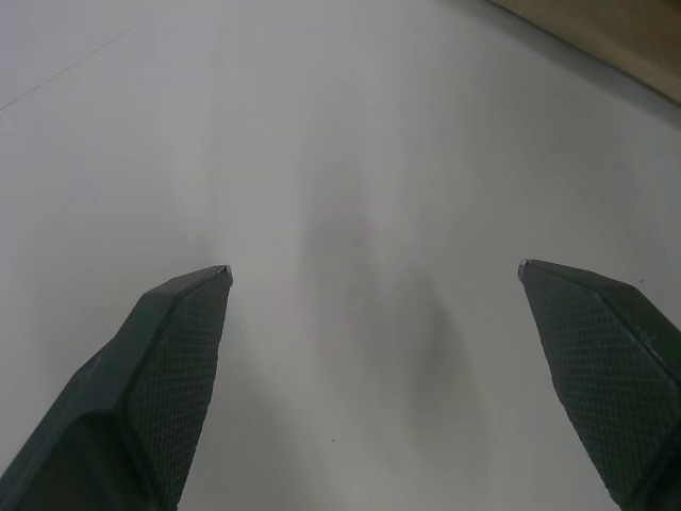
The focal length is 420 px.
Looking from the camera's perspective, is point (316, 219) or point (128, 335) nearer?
point (128, 335)

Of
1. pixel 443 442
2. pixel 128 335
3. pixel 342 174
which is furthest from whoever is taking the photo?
pixel 342 174

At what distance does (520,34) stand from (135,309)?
7.35 inches

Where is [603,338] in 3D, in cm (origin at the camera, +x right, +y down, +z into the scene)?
(4.4, 1.4, 7.0)

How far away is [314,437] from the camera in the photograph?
0.404ft

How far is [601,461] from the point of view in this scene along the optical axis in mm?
70

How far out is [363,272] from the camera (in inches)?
5.58

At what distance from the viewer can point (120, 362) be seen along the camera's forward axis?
0.060m

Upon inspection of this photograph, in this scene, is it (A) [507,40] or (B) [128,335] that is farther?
(A) [507,40]

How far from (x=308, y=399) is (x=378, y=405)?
2.1 centimetres

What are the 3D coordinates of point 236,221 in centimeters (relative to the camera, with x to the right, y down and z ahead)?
(-3.7, -1.2, 15.0)

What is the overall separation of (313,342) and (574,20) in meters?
0.163

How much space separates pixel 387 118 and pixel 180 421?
13.1 centimetres

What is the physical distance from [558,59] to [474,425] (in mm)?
150

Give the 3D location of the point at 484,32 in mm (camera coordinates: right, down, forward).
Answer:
(61, -95, 178)

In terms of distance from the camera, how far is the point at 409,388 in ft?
0.417

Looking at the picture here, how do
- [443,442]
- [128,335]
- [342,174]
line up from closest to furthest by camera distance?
[128,335] < [443,442] < [342,174]

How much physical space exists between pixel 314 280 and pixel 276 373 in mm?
32

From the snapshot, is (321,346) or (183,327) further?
(321,346)

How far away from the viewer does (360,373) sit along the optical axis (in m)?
0.130

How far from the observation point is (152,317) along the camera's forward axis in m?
0.067

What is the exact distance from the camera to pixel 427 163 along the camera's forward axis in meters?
0.154

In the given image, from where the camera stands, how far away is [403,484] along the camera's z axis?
117 mm
